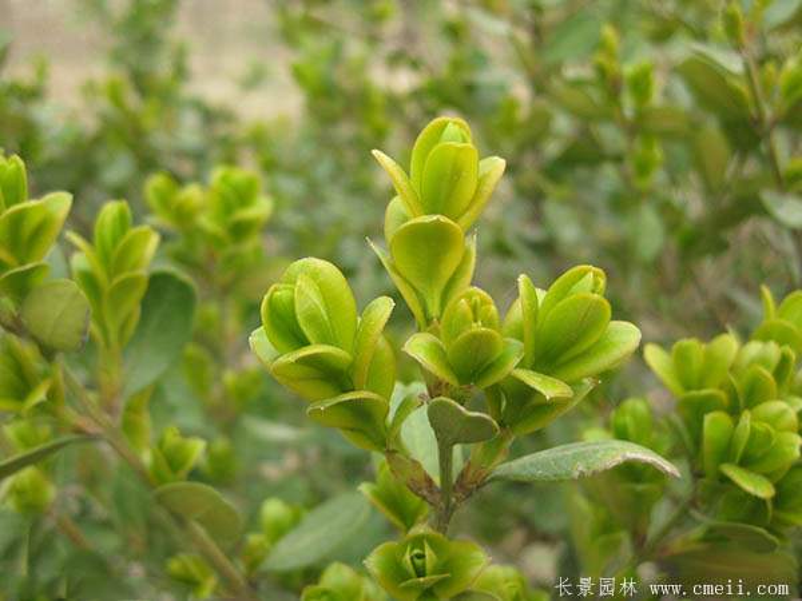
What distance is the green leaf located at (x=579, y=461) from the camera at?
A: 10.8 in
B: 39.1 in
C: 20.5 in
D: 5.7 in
D
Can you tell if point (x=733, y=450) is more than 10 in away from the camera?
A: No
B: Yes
A
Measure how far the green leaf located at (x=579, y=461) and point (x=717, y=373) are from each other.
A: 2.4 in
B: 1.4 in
B
